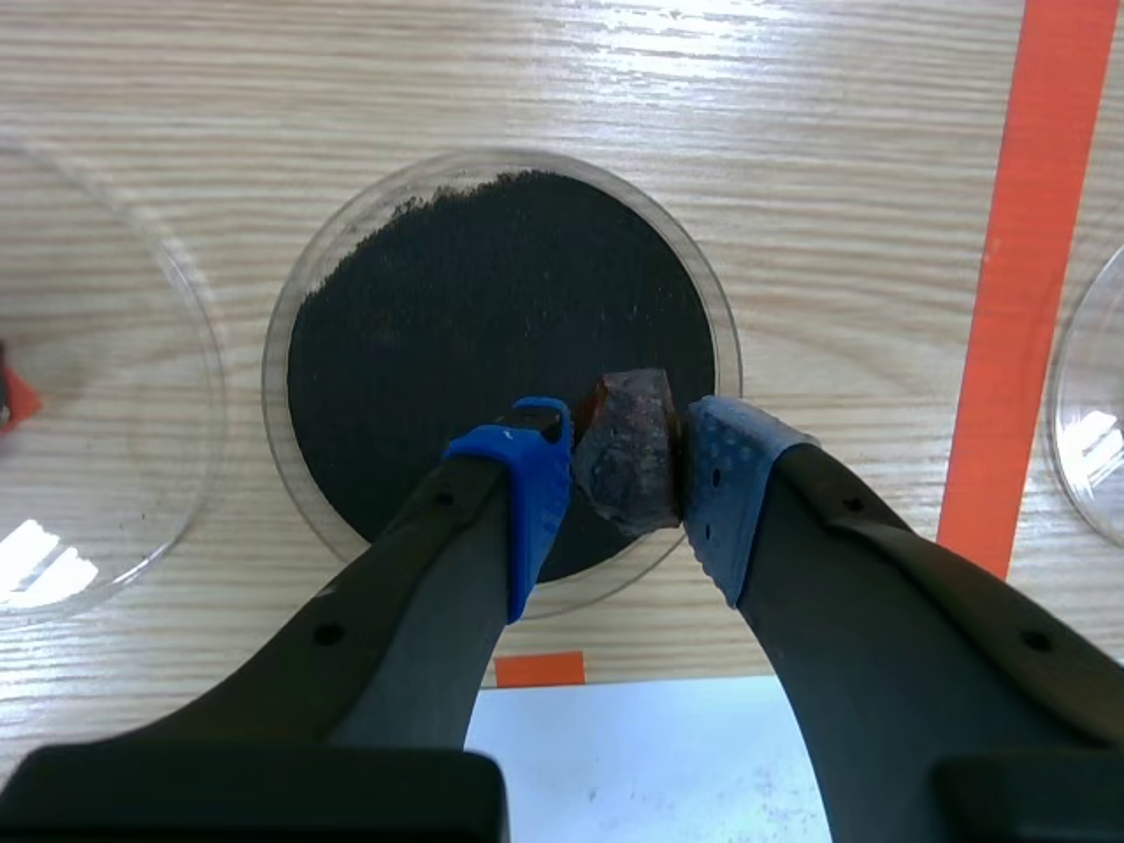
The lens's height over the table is 0.142 meters.
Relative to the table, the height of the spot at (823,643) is 0.056 meters.
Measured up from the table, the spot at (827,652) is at 0.057 meters.
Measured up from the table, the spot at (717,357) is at 0.000 meters.
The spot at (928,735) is 0.078 meters above the table.
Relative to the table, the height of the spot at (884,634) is 0.068 meters.
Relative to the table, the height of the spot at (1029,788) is 0.101 meters.
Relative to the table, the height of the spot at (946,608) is 0.076 meters.
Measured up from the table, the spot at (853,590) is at 0.061 meters.
